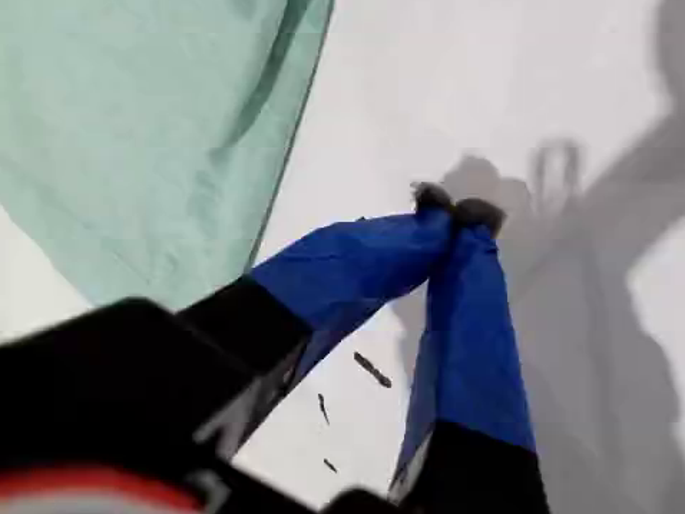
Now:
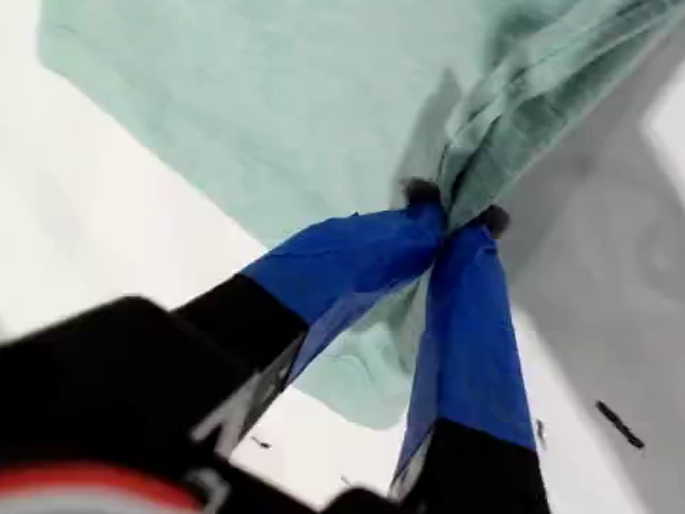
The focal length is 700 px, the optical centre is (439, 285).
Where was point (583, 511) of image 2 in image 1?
[344, 461]
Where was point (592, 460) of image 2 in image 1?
[336, 398]
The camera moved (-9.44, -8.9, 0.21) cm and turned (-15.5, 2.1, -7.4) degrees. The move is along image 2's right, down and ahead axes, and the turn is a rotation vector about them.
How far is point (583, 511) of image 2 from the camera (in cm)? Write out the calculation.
In image 1: (344, 461)
Lens distortion: small
Corrected for the turn = (344, 461) rotated by (15.5, -2.1, 7.4) degrees = (311, 254)
Disparity in x = 311 − 583 = -272 px
Pixels from centre = 311 − 439 = -128 px
Depth = (focal length × move right − pixels from centre × move ahead) ÷ disparity = (700 × (-9.44) − (-128) × 0.21) ÷ (-272) = (-6608 − (-26.88)) ÷ (-272) = -6581.12 ÷ (-272) = 24.2 cm
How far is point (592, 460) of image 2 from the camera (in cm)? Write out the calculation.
In image 1: (336, 398)
Lens distortion: small
Corrected for the turn = (336, 398) rotated by (15.5, -2.1, 7.4) degrees = (309, 192)
Disparity in x = 309 − 592 = -283 px
Pixels from centre = 309 − 439 = -130 px
Depth = (focal length × move right − pixels from centre × move ahead) ÷ disparity = (700 × (-9.44) − (-130) × 0.21) ÷ (-283) = (-6608 − (-27.3)) ÷ (-283) = -6580.7 ÷ (-283) = 23.3 cm
